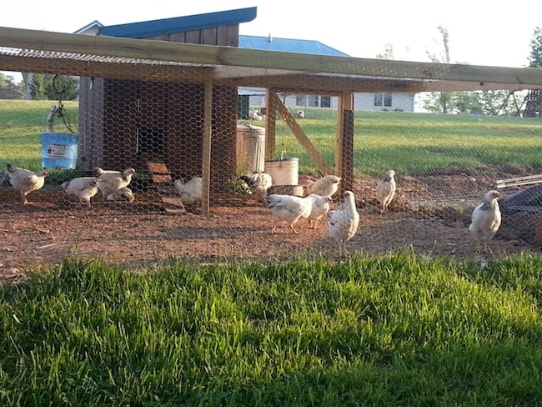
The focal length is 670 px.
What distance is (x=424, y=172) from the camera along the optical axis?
12.4 metres

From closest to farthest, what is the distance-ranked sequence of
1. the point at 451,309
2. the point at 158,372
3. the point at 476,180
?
the point at 158,372
the point at 451,309
the point at 476,180

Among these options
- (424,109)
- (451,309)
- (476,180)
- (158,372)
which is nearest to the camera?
(158,372)

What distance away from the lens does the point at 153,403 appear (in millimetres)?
2776

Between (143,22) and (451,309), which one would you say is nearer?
(451,309)

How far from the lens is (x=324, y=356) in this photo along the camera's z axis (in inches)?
132

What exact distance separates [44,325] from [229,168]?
6.41 metres

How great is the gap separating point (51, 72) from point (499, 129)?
16.8 meters

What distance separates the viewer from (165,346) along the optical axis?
3175 mm

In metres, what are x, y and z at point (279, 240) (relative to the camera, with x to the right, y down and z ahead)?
(0.09, 0.37, 6.77)

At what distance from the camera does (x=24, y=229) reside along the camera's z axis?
22.3 feet

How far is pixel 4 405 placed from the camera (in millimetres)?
2671

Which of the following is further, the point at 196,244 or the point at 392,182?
the point at 392,182

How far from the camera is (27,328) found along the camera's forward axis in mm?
3300

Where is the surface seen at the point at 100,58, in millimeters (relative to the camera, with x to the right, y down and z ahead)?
(-1482, -1257, 5764)

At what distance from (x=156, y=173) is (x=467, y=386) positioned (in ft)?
21.8

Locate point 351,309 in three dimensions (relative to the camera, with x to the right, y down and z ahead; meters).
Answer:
(0.47, 0.61, 3.92)

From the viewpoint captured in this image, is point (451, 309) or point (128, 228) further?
point (128, 228)

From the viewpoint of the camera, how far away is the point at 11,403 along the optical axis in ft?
8.78

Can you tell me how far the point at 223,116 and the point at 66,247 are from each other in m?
4.01

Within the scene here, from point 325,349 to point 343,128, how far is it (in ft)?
21.1

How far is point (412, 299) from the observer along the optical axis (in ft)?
13.4

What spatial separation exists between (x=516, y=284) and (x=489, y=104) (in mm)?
41202
